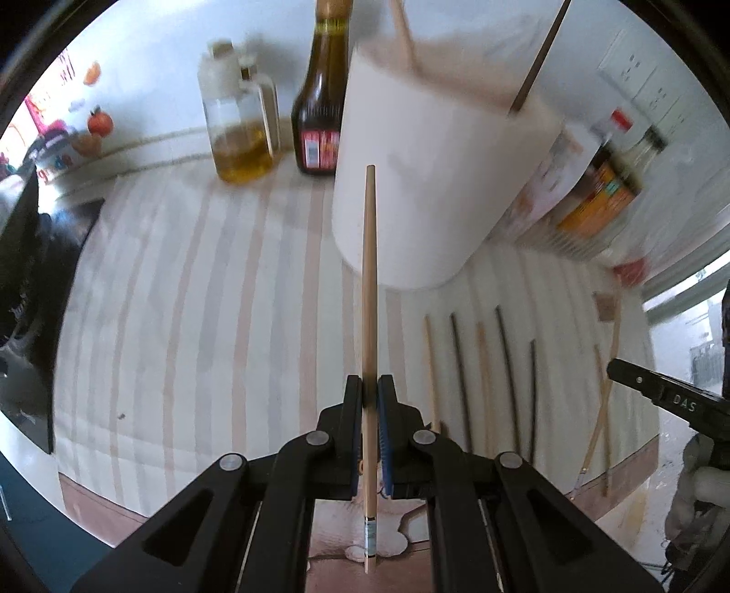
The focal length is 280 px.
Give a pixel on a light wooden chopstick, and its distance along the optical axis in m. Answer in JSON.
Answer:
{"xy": [371, 283], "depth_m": 0.131}

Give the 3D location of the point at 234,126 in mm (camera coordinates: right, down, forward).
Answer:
(-151, -208, 238)

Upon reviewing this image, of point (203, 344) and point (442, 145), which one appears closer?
point (442, 145)

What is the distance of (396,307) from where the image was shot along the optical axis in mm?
293

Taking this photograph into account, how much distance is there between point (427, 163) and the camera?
0.501 feet

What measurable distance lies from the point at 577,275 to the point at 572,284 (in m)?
0.030

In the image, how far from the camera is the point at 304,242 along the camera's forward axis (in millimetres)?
304

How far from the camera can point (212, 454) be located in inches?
8.36

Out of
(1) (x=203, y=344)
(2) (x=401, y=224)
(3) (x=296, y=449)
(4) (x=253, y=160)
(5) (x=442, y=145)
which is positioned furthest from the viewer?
(4) (x=253, y=160)

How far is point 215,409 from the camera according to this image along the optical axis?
228mm

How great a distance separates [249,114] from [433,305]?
0.297m

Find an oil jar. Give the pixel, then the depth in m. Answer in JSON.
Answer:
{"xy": [240, 119], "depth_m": 0.231}

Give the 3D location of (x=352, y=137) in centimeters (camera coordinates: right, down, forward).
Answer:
(-1.1, -11.9, 16.6)

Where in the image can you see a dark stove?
(28, 283)

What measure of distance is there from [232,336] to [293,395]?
0.085 metres

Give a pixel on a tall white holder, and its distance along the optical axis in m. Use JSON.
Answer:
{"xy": [438, 183], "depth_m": 0.166}

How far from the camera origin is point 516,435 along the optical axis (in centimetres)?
26.3

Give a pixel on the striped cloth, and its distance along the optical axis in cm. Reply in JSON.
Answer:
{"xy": [205, 297], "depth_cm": 26.4}

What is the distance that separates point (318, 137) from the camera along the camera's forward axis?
0.885 feet

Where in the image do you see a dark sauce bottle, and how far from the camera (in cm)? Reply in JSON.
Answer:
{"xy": [320, 105], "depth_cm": 23.6}

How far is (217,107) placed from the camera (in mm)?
210

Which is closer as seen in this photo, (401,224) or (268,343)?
(401,224)

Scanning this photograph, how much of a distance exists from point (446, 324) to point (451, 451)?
23.4cm
